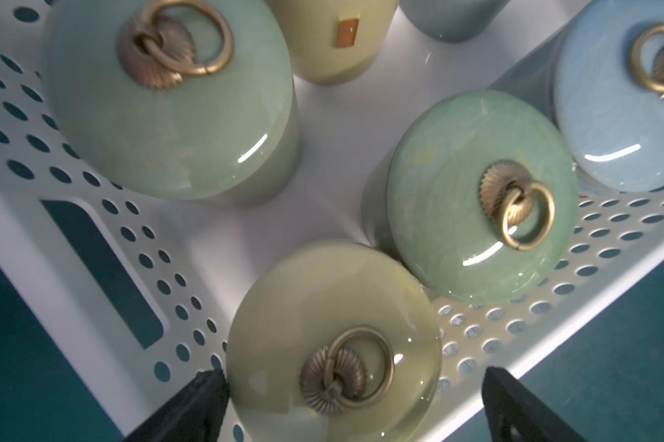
Input: Identify whether the end effector should move up or down in the wrist image to point at the tea canister at pixel x=169, y=78.
Output: Needs to go up.
Input: After going 10 cm forward, am I still short of the white perforated basket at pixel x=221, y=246? (yes/no)
Output: No
Input: How much does the wrist need to advance for the fingertips to be even with the tea canister at pixel x=169, y=78 (cm)?
Output: Around 2.9 cm forward.
Input: What lateral correction lines the TCP up with the tea canister at pixel x=169, y=78 (cm)?
Output: I'd say 5.6 cm left.
Input: Determine the left-right offset of the white perforated basket from the fingertips. Measure in cm.
Output: Looks like 8.5 cm left.
